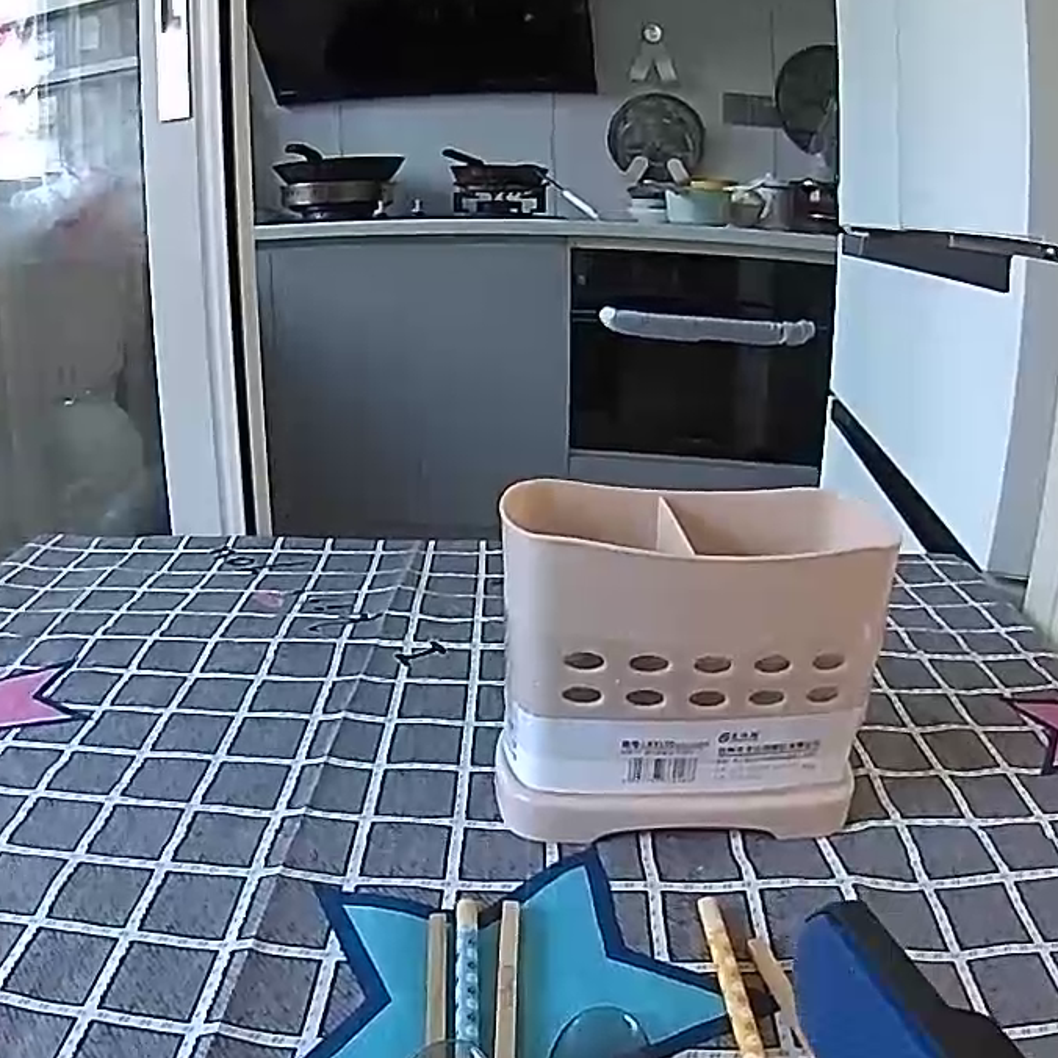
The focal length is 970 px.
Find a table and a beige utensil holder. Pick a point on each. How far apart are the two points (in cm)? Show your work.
Table: at (99, 813), depth ≈ 41.3 cm
Beige utensil holder: at (694, 656), depth ≈ 34.7 cm
Offset in the image plane ≈ 25.3 cm
Depth offset = 41.3 − 34.7 = 6.6 cm
Straight-line distance = √(offset in the image plane² + depth offset²) = √(25.3² + 6.6²) = 26.1 cm
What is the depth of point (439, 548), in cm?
71.8
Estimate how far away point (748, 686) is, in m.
0.351
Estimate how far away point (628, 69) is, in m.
2.134
